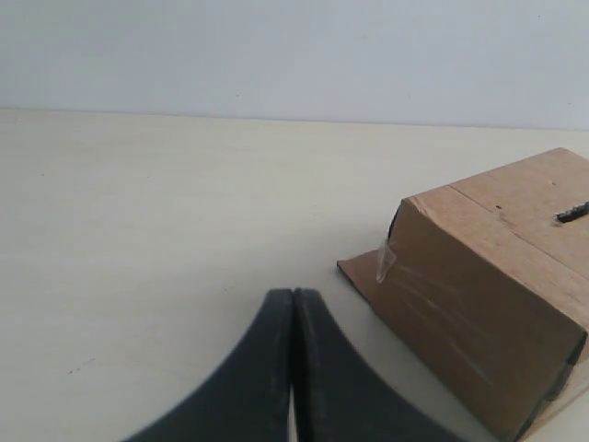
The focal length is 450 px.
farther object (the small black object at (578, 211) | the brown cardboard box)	small black object
